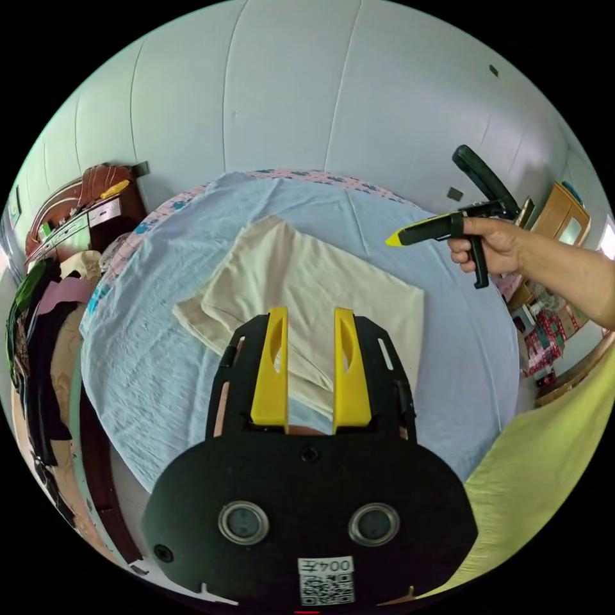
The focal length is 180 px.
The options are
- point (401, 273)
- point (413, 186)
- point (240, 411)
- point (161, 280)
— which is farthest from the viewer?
point (413, 186)

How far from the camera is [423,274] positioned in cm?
52.1

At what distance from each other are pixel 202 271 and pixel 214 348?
222 mm

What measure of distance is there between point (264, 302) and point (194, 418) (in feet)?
0.84

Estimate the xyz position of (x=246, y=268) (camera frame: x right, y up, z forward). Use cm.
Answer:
(-14.9, 10.7, 41.0)

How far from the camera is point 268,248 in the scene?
1.400ft

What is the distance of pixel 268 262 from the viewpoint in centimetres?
41.2

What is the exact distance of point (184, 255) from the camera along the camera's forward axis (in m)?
0.43

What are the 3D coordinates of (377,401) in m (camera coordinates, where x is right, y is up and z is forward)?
(0.028, -0.036, 0.066)

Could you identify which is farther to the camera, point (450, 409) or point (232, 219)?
point (232, 219)

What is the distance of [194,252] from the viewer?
43.7 cm

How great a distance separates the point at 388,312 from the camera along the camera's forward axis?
393mm

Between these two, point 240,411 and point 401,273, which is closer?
point 240,411

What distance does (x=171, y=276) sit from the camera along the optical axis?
1.255 ft

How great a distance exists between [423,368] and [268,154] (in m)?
1.47

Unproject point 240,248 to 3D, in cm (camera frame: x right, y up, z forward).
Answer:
(-17.8, 16.9, 43.1)

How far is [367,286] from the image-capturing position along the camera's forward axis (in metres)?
0.43

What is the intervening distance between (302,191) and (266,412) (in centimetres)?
94.9

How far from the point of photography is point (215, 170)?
0.96 m

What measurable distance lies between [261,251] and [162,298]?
0.892 ft

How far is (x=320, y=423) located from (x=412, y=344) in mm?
247

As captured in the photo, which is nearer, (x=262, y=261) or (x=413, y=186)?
(x=262, y=261)

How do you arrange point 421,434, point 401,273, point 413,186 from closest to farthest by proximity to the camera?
point 421,434
point 401,273
point 413,186
